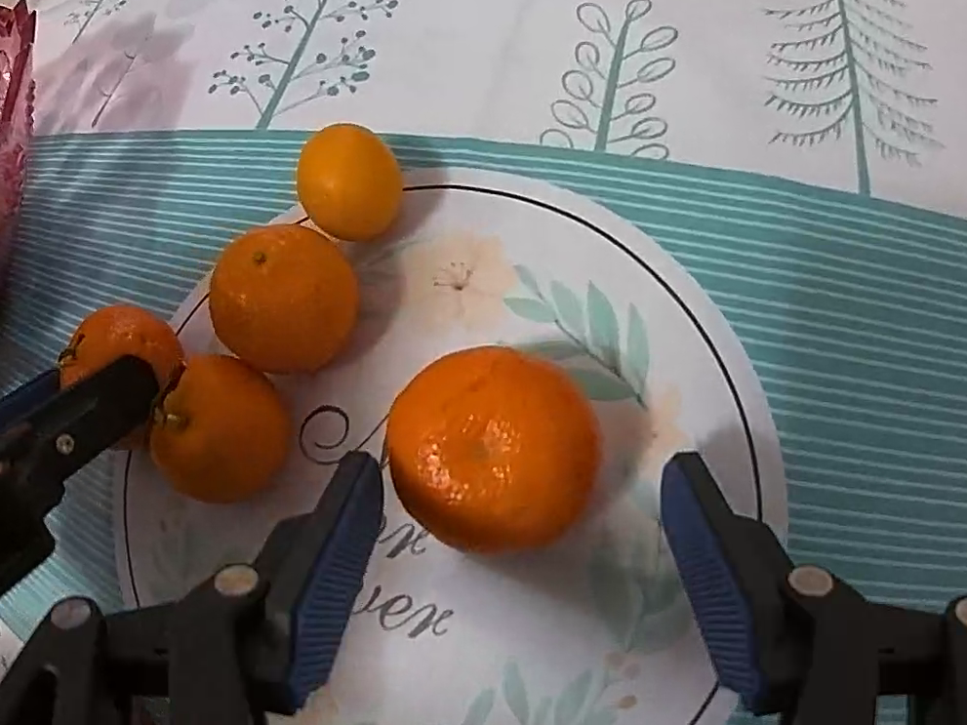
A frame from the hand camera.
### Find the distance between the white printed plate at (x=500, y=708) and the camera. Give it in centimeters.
The depth is 12.3 cm.

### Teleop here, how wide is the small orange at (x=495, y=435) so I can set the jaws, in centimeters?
Maybe 4.4 cm.

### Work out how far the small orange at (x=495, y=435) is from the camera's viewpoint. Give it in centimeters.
Looks like 11.4 cm.

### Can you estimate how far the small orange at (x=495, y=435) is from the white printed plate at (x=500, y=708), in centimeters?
Approximately 7.5 cm.

